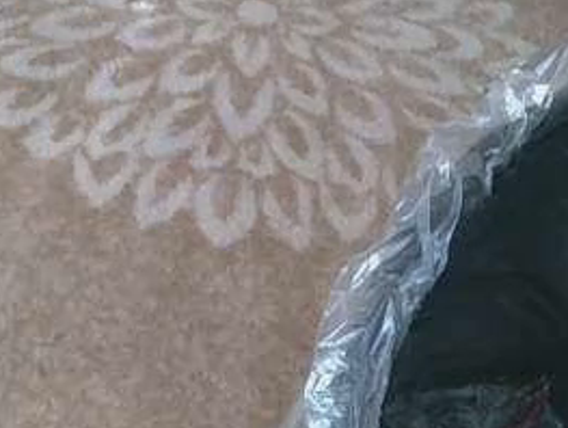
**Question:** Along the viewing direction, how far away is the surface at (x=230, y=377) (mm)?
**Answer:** about 487 mm

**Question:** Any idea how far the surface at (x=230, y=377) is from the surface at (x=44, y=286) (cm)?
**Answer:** about 12.5 cm

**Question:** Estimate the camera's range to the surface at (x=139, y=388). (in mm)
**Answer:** about 475 mm

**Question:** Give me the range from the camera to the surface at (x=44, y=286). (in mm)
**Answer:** about 506 mm

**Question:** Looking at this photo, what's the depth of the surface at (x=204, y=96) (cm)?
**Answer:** about 61.7 cm

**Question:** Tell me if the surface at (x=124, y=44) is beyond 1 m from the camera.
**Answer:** no

